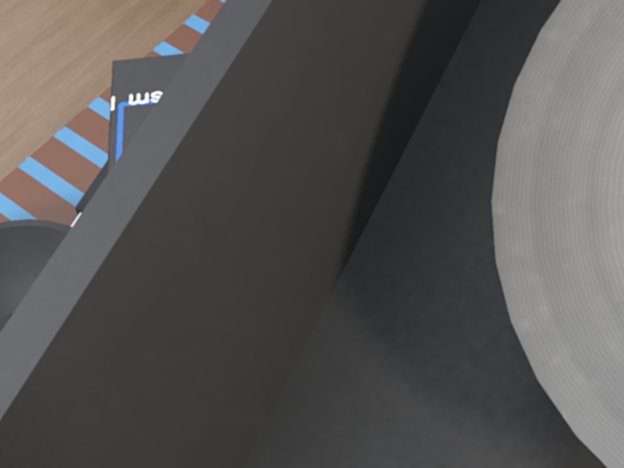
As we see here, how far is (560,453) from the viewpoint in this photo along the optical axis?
1.303 ft

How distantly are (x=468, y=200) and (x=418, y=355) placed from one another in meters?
0.07

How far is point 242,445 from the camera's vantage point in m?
0.40

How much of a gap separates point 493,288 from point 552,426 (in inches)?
2.40

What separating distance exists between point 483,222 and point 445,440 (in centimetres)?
9.7

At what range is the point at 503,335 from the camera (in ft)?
1.40

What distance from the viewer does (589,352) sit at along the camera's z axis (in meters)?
0.34

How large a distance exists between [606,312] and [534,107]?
7.1 cm

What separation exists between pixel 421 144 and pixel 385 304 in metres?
0.08

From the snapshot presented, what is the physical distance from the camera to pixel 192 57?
0.29m

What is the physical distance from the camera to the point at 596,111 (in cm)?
36.9

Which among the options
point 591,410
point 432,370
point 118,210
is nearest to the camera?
point 118,210

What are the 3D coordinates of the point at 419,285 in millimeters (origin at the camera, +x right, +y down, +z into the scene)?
(42, 20, 441)

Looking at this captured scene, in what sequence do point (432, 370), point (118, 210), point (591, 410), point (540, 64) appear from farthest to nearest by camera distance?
point (432, 370)
point (540, 64)
point (591, 410)
point (118, 210)

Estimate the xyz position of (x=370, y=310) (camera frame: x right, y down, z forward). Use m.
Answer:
(0.022, 0.030, 0.436)

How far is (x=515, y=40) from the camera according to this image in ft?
1.68

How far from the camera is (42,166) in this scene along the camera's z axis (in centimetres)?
49.6

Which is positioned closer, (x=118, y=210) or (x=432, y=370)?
(x=118, y=210)

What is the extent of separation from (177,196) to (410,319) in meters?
0.17

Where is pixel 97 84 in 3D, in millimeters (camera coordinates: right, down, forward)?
(-272, -190, 1428)

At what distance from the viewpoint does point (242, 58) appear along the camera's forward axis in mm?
293

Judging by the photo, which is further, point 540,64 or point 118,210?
point 540,64
